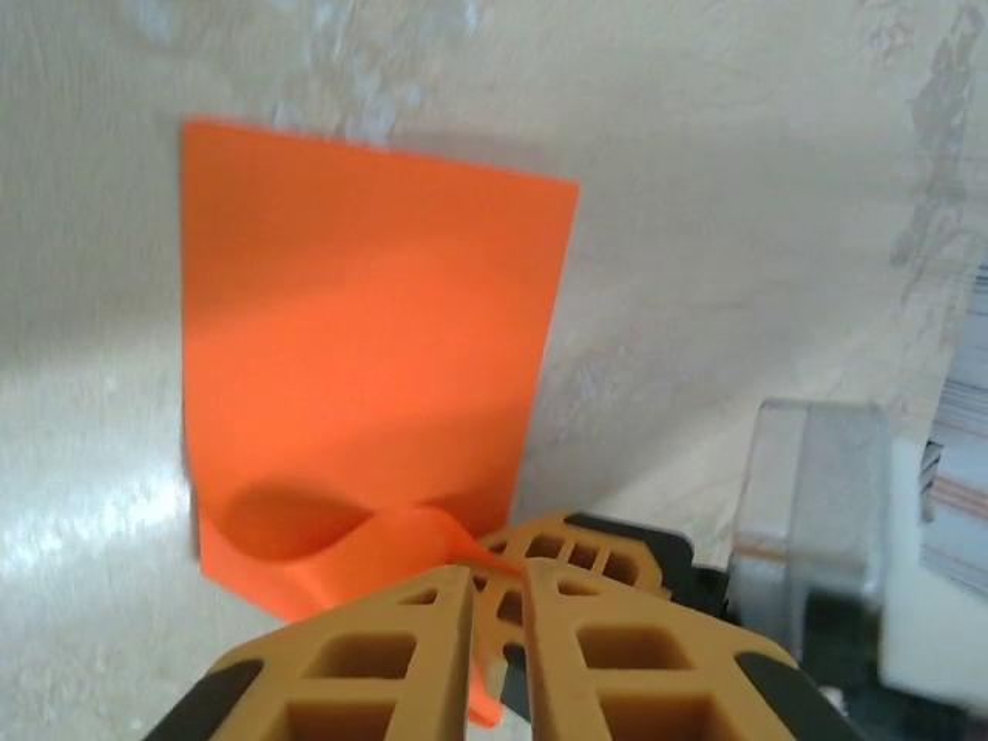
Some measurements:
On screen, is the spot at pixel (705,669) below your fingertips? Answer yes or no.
Yes.
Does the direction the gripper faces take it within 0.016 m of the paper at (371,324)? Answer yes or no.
no
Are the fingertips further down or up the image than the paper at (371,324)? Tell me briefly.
In the image, the fingertips appear further down.
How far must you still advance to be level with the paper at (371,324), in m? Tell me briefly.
The along-axis distance from the fingertips to the paper at (371,324) works out to 0.069 m.
